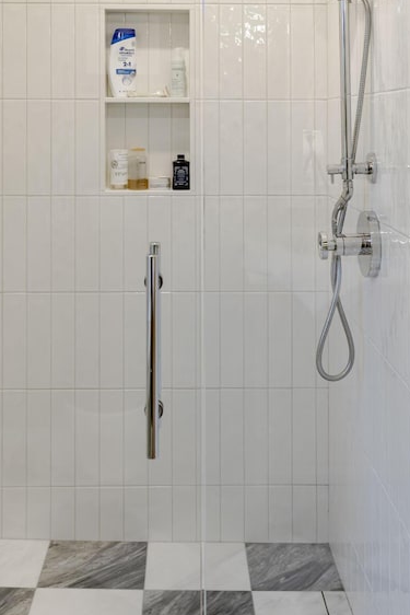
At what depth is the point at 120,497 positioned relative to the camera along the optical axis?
2503mm

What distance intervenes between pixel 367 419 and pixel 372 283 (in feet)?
0.70

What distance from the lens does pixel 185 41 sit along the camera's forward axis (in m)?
2.36

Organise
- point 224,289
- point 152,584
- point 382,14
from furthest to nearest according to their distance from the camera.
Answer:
point 152,584, point 224,289, point 382,14

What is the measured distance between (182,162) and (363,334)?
4.10ft

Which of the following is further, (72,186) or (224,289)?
(72,186)

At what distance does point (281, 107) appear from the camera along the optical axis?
123cm

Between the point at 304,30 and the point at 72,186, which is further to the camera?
the point at 72,186

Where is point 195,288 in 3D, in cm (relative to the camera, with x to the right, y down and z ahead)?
(-2, -5, 189)

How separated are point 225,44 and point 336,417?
24.5 inches

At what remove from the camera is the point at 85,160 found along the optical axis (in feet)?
7.78

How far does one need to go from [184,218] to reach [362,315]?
121 cm

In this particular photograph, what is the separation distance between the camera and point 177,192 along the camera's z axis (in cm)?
236

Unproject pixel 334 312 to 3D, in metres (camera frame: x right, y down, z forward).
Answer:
(0.20, 0.01, 1.25)

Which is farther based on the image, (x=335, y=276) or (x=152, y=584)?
(x=152, y=584)

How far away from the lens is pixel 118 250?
241cm

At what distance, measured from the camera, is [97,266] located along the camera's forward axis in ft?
7.95

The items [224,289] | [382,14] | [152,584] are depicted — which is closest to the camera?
[382,14]

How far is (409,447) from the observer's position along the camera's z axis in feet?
4.02

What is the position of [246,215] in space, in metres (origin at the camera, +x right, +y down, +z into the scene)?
(0.07, -0.15, 1.31)

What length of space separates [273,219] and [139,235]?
116 centimetres

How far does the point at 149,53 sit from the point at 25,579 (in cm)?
157

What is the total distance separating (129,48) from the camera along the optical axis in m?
2.33
